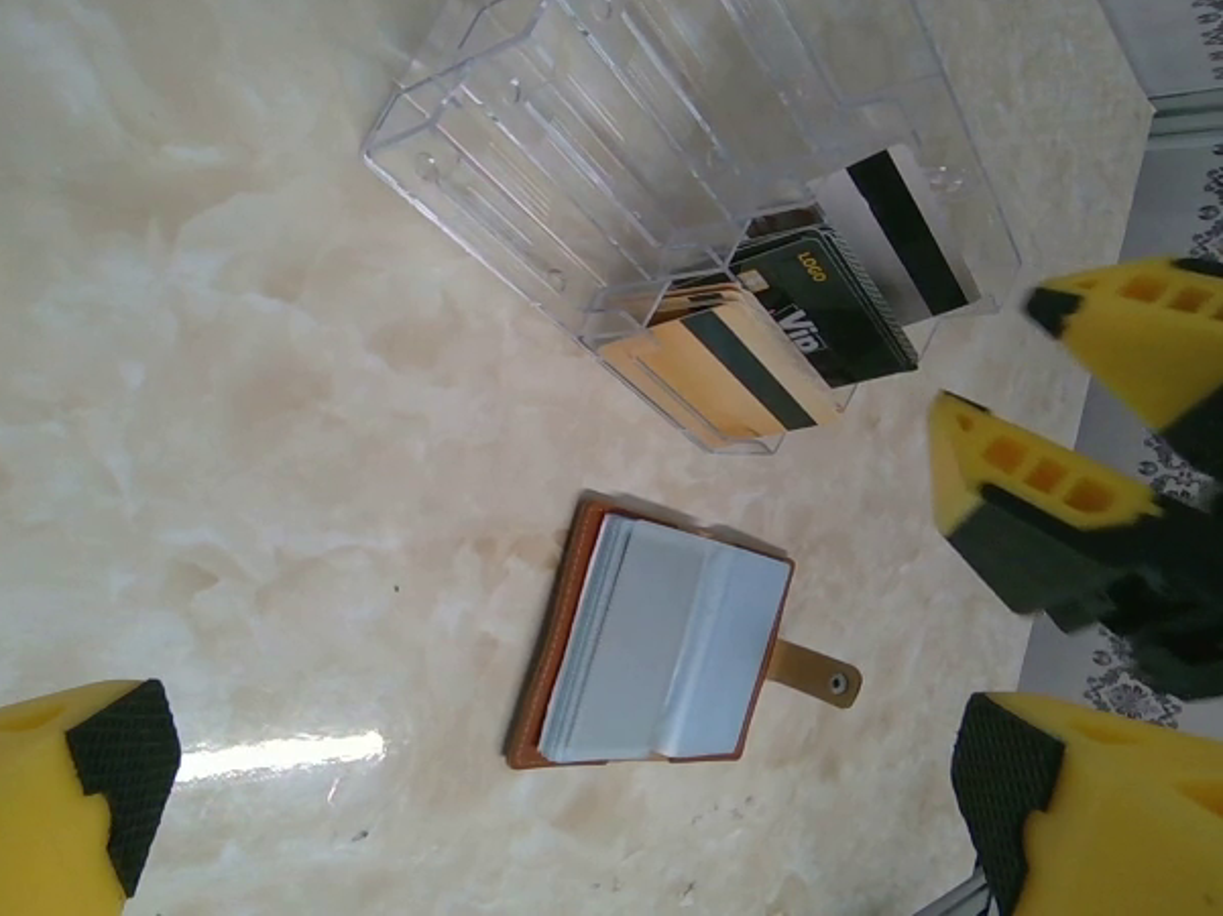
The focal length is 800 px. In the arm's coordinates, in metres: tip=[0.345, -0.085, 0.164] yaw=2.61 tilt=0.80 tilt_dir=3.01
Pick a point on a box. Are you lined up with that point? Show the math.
Box: pixel (593, 123)
Going straight down, the gripper lands at: (155, 492)
Error right in the picture ≈ 0.147 m
Error up in the picture ≈ 0.109 m
Picture right, in the arm's axes = (cos(yaw), sin(yaw)) = (cos(2.61), sin(2.61)) = (-0.862, 0.507)
Picture up, in the arm's axes = (-sin(yaw), cos(yaw)) = (-0.507, -0.862)
Move = error right × picture right + error up × picture up = 0.147 × (-0.862, 0.507) + 0.109 × (-0.507, -0.862) = (-0.182, -0.019) m
New position = tip + move = (0.345, -0.085) + (-0.182, -0.019) = (0.163, -0.104) m
Length of the move = √((-0.182)² + (-0.019)²) = 0.183 m
Lined up (within 0.02 m)? 0.183 ≥ 0.02, so no
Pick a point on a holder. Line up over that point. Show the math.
Holder: pixel (546, 640)
Going straight down, the gripper lands at: (155, 492)
Error right in the picture ≈ 0.128 m
Error up in the picture ≈ -0.076 m
Picture right, in the arm's axes = (cos(yaw), sin(yaw)) = (cos(2.61), sin(2.61)) = (-0.862, 0.507)
Picture up, in the arm's axes = (-sin(yaw), cos(yaw)) = (-0.507, -0.862)
Move = error right × picture right + error up × picture up = 0.128 × (-0.862, 0.507) + (-0.076) × (-0.507, -0.862) = (-0.072, 0.130) m
New position = tip + move = (0.345, -0.085) + (-0.072, 0.130) = (0.273, 0.045) m
Length of the move = √((-0.072)² + 0.130²) = 0.149 m
Lined up already (within 0.02 m)? 0.149 ≥ 0.02, so no
